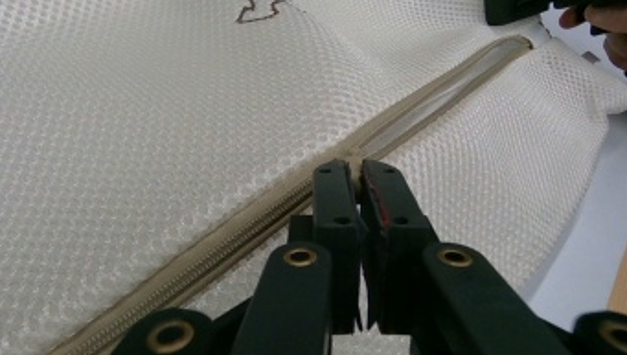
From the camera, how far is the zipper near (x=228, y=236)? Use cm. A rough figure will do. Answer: 12cm
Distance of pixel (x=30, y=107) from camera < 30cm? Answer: Yes
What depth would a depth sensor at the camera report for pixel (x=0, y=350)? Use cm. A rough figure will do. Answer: 9cm
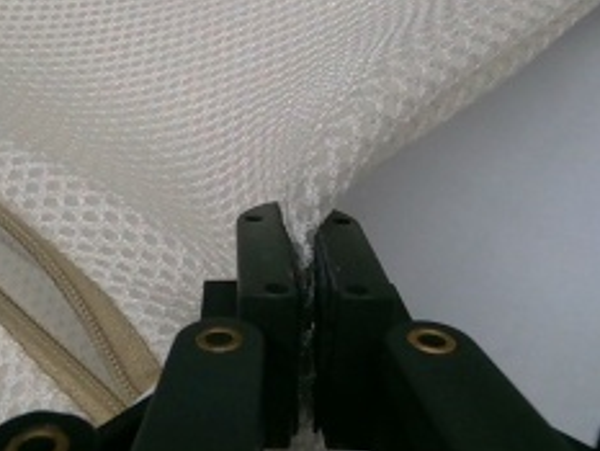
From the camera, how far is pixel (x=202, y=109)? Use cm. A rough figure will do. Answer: 17cm
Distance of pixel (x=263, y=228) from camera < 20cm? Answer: Yes
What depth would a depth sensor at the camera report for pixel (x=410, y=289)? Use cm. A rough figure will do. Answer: 17cm
